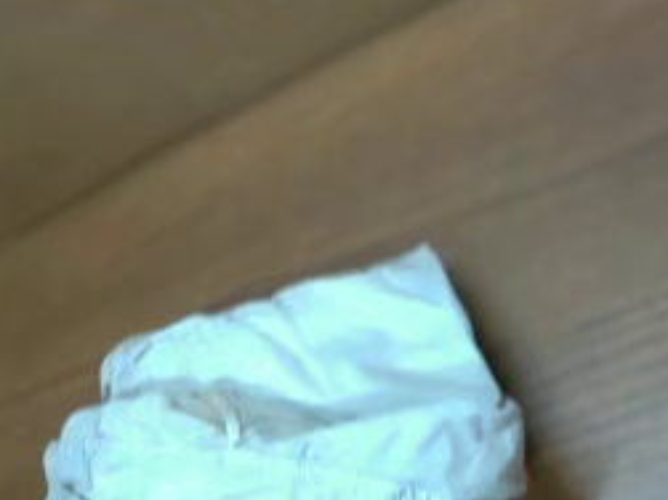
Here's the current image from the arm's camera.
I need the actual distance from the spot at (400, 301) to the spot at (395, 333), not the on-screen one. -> About 1.7cm, straight-line.
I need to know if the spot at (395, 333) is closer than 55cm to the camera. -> Yes.
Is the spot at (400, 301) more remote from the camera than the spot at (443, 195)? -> No.
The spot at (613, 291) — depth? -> Its depth is about 45.9cm.
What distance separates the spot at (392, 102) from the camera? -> It's about 59.3cm away.
